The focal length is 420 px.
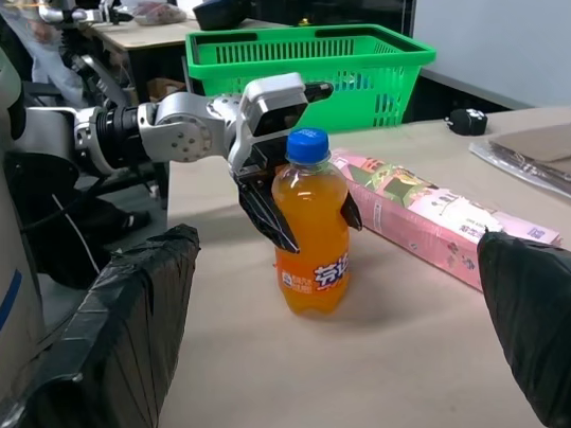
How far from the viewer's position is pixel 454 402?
0.904 ft

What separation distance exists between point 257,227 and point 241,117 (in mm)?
94

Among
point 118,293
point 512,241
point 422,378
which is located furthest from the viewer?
point 422,378

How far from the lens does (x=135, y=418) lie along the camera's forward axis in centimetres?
6.7

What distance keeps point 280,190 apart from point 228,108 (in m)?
0.130

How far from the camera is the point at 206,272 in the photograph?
404mm

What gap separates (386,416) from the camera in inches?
10.64

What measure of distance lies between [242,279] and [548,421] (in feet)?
1.092

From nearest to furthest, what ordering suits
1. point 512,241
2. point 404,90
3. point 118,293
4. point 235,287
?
point 118,293
point 512,241
point 235,287
point 404,90

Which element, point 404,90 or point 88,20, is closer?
point 404,90

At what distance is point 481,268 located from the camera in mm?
101

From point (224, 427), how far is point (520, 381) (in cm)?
23.4

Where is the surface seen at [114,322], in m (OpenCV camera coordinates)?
(-0.025, 0.016, 0.063)

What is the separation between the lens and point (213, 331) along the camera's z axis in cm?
34.2

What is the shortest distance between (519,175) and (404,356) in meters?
0.340

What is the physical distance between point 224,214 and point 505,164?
376mm

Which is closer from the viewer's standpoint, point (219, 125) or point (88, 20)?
point (219, 125)

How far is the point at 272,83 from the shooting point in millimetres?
324

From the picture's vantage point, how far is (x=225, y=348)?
32.7 centimetres

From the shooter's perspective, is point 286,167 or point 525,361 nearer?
point 525,361

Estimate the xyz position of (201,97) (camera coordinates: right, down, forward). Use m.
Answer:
(-0.083, -0.116, 0.419)

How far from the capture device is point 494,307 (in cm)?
9.3

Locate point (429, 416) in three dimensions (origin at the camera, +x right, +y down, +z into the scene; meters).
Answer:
(0.093, 0.132, 0.268)
